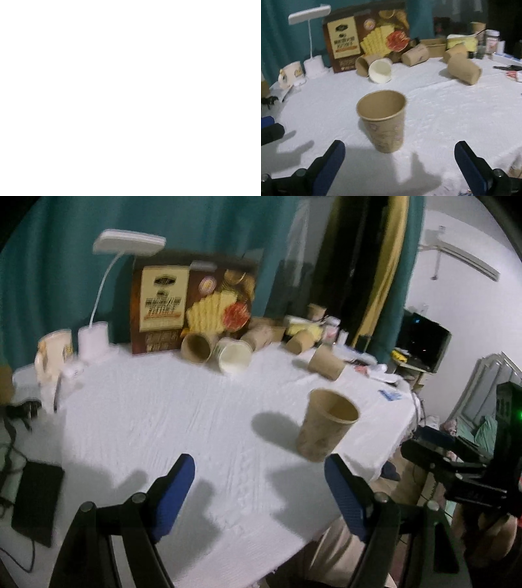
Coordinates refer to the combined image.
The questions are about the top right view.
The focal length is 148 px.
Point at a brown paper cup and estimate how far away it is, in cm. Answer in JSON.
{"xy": [383, 122], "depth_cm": 18.6}
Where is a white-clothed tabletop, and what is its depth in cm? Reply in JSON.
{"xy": [457, 112], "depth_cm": 29.6}
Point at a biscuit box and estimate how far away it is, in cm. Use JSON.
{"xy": [368, 35], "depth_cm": 50.9}
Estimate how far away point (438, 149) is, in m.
0.23
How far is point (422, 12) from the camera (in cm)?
55.5
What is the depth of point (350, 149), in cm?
24.7
